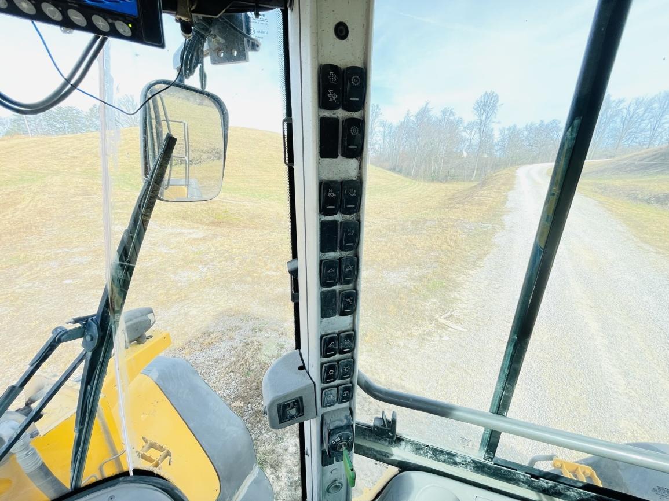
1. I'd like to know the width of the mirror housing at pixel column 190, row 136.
24.4 cm or so.
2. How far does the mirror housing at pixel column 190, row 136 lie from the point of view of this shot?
92.4 cm from the camera.
